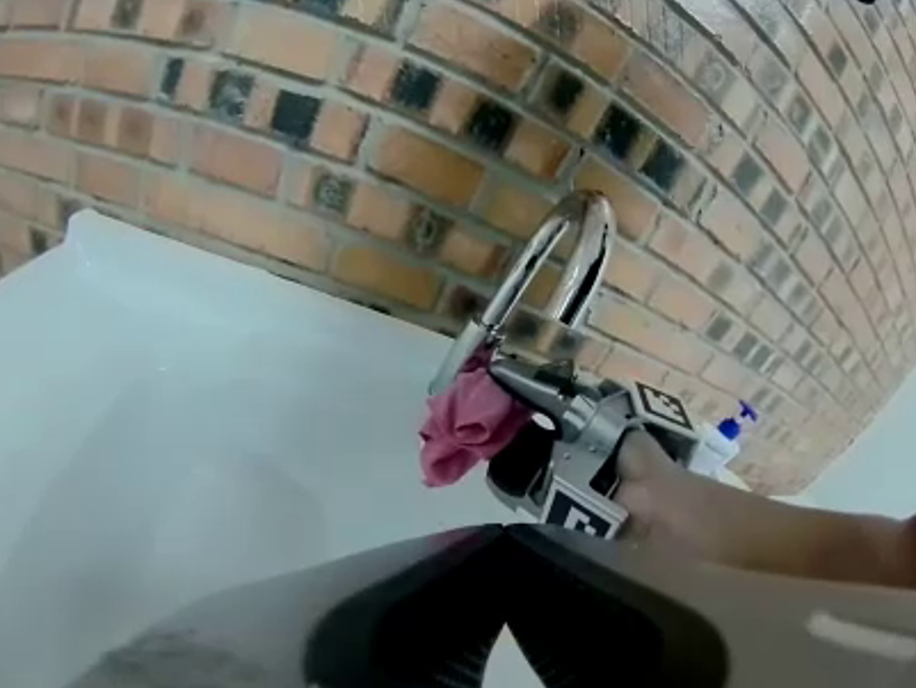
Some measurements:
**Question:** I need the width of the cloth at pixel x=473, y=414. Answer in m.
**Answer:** I'd put it at 0.096 m.

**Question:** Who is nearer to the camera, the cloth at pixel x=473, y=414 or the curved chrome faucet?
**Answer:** The curved chrome faucet, I think.

